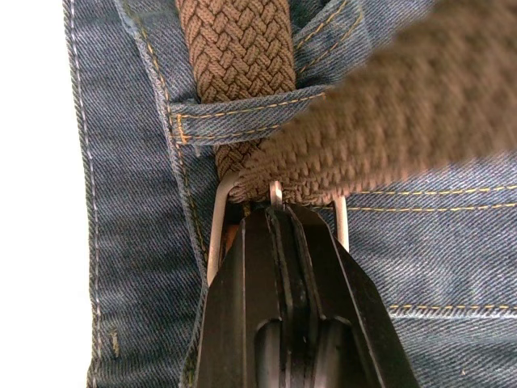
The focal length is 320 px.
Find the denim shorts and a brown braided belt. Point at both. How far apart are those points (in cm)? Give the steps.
Denim shorts: at (433, 236), depth ≈ 10.3 cm
Brown braided belt: at (239, 40), depth ≈ 9.4 cm
Gap in the image plane ≈ 8.6 cm
Depth gap = 10.3 − 9.4 = 0.9 cm
Total distance = √(gap in the image plane² + depth gap²) = √(8.6² + 0.9²) = 8.6 cm
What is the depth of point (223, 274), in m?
0.065
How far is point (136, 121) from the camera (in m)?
0.103
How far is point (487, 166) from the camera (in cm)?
10.3
